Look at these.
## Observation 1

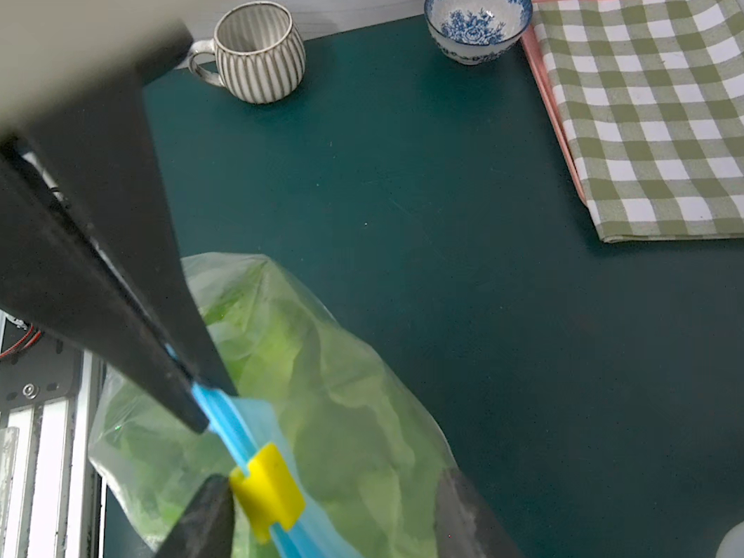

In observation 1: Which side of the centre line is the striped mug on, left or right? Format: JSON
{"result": "left"}

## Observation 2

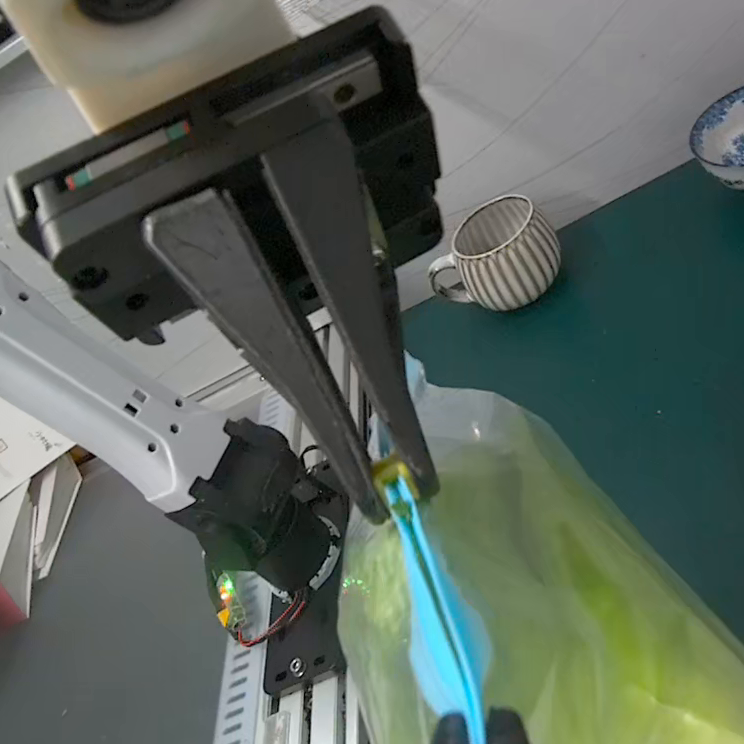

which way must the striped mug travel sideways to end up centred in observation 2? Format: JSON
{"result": "left"}

